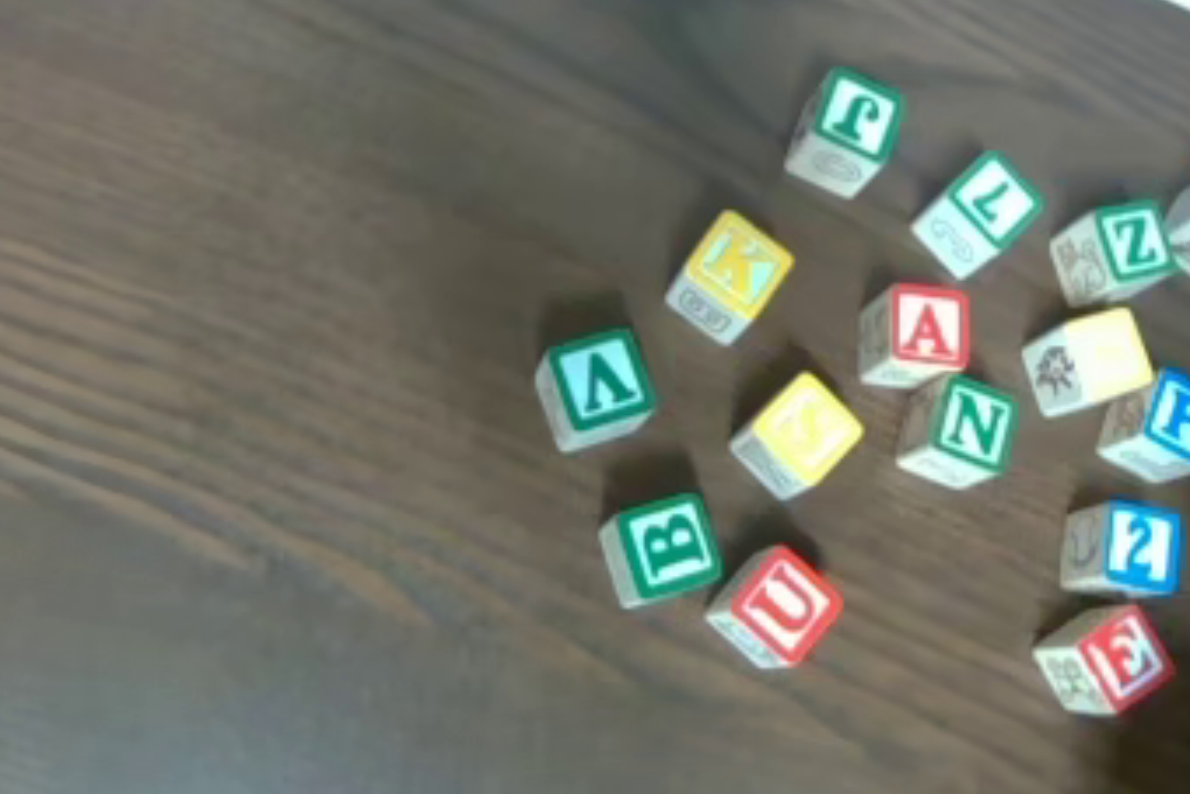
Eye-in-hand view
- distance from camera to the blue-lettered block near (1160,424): 17 inches
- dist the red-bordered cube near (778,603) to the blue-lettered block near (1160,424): 7 inches
